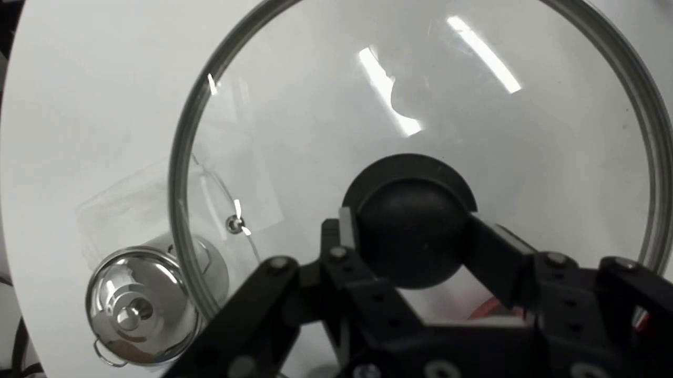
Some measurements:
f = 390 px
**Question:** Estimate how far from the lens the spot at pixel (548, 88) is. Reply in plain English.
**Answer:** The depth is 0.306 m.

**Question:** Estimate how far from the lens the spot at pixel (171, 332) is. Reply in plain English.
**Answer:** The depth is 0.293 m.

**Question:** Estimate how far from the lens the spot at pixel (21, 255) is. Reply in plain English.
**Answer:** The depth is 0.409 m.

